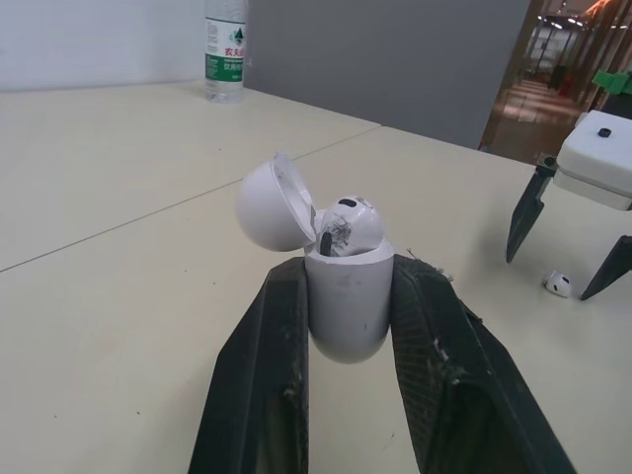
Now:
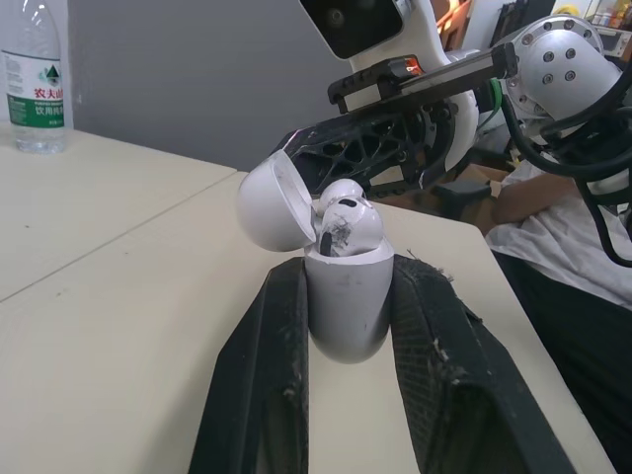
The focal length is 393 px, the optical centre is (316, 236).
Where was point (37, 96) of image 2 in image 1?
[226, 54]
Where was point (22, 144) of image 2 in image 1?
[210, 95]
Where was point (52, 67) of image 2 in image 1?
[239, 30]
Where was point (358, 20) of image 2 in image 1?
out of view
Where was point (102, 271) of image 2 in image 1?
hidden
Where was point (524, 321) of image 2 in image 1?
out of view
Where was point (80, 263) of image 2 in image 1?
hidden
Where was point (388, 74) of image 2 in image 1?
out of view
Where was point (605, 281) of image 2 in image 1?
out of view
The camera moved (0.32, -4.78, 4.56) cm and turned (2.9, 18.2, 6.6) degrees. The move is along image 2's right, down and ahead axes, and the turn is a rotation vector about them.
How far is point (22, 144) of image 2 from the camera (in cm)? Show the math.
In image 1: (210, 95)
Lens distortion: small
Without the rotation = (210, 95) rotated by (-2.9, -18.2, -6.6) degrees = (44, 119)
Shift in y = 119 - 144 = -25 px
Pixels from centre = 119 - 236 = -117 px
Depth = (focal length * move down - pixels from centre * move ahead) / shift = (393 * (-4.78) - (-117) * 4.56) / (-25) = (-1878.54 - (-533.52)) / (-25) = -1345.02 / (-25) = 53.8 cm
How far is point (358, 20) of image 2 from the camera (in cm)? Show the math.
In image 1: out of view, so can't triangulate
Depth ~ 15.8 cm
